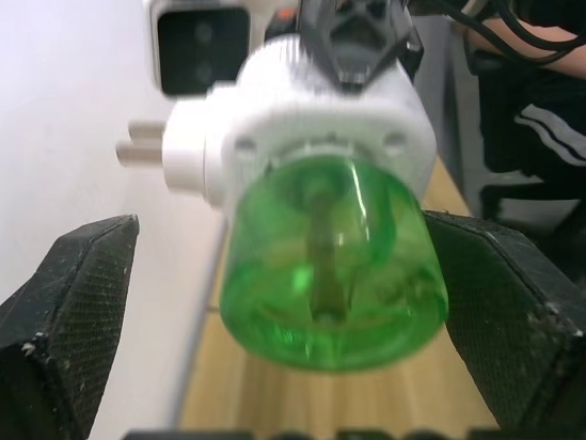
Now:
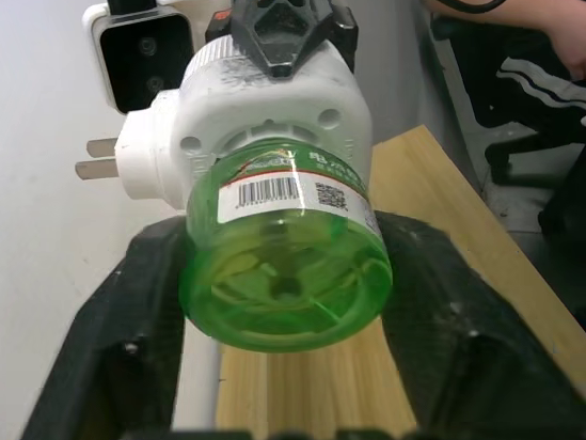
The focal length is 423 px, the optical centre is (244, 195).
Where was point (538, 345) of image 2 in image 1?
on the gripper
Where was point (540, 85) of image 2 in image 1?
[560, 139]
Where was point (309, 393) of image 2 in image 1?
[285, 399]
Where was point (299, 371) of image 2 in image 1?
[279, 375]
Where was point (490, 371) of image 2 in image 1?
on the gripper
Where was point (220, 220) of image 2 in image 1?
moved
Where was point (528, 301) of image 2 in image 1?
hidden
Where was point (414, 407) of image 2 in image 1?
on the gripper
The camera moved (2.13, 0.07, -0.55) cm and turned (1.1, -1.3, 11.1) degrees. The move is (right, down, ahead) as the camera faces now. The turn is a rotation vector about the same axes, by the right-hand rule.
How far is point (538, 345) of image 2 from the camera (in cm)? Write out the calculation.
In image 1: it moves with the camera, so can't triangulate
Depth ≈ 6.0 cm
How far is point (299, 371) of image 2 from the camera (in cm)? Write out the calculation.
In image 1: (279, 375)
Lens distortion: small
With the camera's turn undone = (279, 375) rotated by (-1.1, 1.3, -11.1) degrees = (324, 374)
Disparity in x = 324 − 299 = 25 px
Pixels from centre = 324 − 244 = 80 px
Depth = (focal length × move right − pixels from centre × move ahead) / disparity = (423 × 2.13 − 80 × (-0.55)) / 25 = (900.99 − (-44)) / 25 = 944.99 / 25 = 37.8 cm
